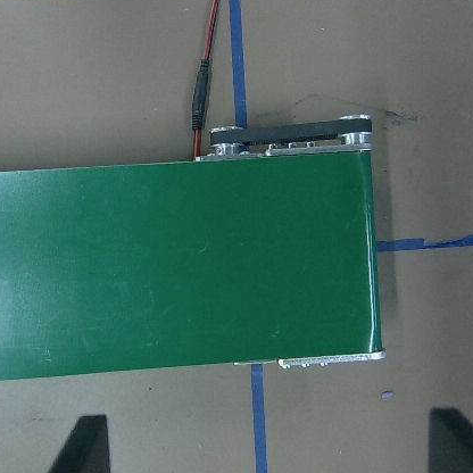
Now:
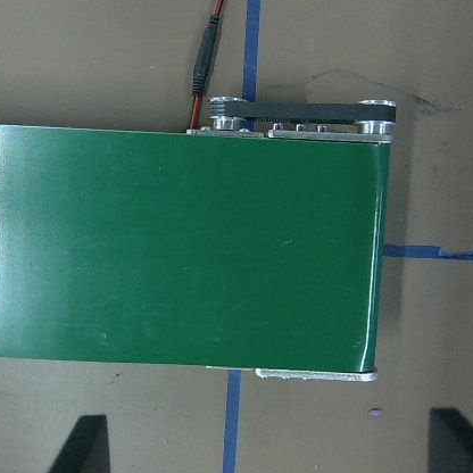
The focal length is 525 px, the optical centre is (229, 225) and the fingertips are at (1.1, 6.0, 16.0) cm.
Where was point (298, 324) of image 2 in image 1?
[310, 315]
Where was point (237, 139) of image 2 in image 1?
[236, 160]
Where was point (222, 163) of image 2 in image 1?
[227, 182]
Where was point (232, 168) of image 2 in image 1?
[236, 186]
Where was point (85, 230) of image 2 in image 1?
[99, 255]
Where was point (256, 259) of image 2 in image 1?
[264, 263]
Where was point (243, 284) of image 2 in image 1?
[255, 286]
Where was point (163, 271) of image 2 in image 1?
[180, 282]
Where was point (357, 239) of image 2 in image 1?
[352, 235]
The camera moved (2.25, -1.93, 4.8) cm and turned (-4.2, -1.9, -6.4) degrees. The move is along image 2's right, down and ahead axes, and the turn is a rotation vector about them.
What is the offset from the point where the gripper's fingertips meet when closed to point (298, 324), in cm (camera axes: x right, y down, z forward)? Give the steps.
Same point in image 1: (310, 315)
Lens distortion: small
Without the rotation = (310, 315) rotated by (4.2, 1.9, 6.4) degrees = (319, 286)
Parallax in y = 286 − 324 = -38 px
Pixels from centre = 286 − 225 = 61 px
Depth = (focal length × move down − pixels from centre × move ahead) / parallax = (525 × (-1.93) − 61 × 4.8) / (-38) = (-1013.25 − 292.8) / (-38) = -1306.05 / (-38) = 34.4 cm
Right of the camera = (x − centre x) × depth / focal length = (298 − 229) × 34.4 / 525 = 4.5 cm
Down from the camera = (y − centre y) × depth / focal length = (324 − 225) × 34.4 / 525 = 6.5 cm
Offset = (right, down, depth) − fingertips = (4.5, 6.5, 34.4) − (1.1, 6.0, 16.0) = (3.4, 0.5, 18.4) cm
Between the fingers? no
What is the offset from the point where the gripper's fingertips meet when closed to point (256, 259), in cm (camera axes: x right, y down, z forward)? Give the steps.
Same point in image 1: (264, 263)
Lens distortion: small
Without the rotation = (264, 263) rotated by (4.2, 1.9, 6.4) degrees = (279, 229)
Parallax in y = 229 − 259 = -30 px
Pixels from centre = 229 − 225 = 4 px
Depth = (focal length × move down − pixels from centre × move ahead) / parallax = (525 × (-1.93) − 4 × 4.8) / (-30) = (-1013.25 − 19.2) / (-30) = -1032.45 / (-30) = 34.4 cm
Right of the camera = (x − centre x) × depth / focal length = (256 − 229) × 34.4 / 525 = 1.8 cm
Down from the camera = (y − centre y) × depth / focal length = (259 − 225) × 34.4 / 525 = 2.2 cm
Offset = (right, down, depth) − fingertips = (1.8, 2.2, 34.4) − (1.1, 6.0, 16.0) = (0.7, -3.8, 18.4) cm
Between the fingers? no
